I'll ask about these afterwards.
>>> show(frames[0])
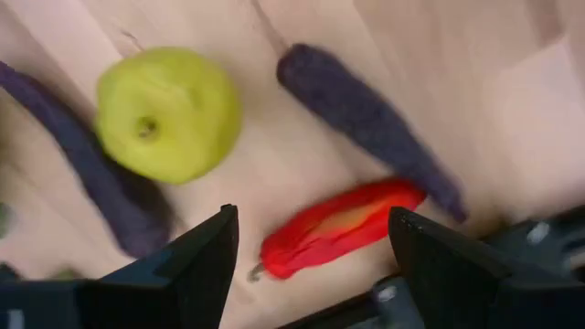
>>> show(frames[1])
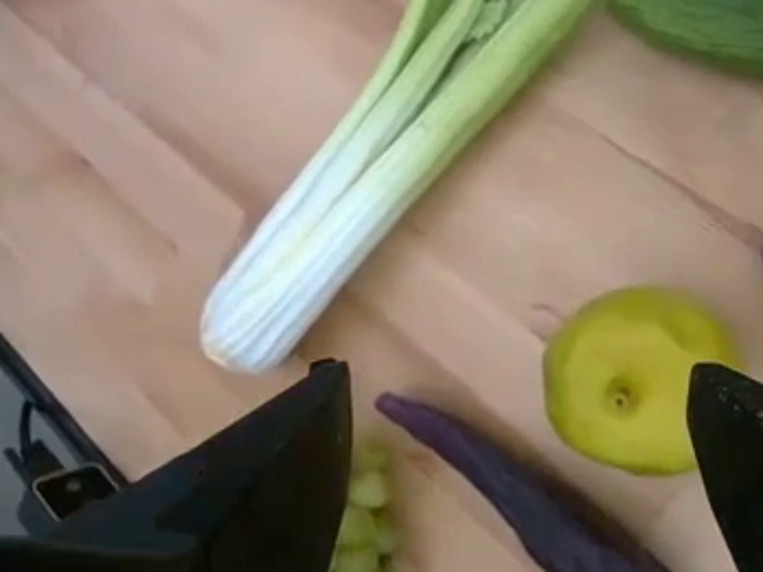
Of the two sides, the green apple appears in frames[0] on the left.
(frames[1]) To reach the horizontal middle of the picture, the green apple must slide left.
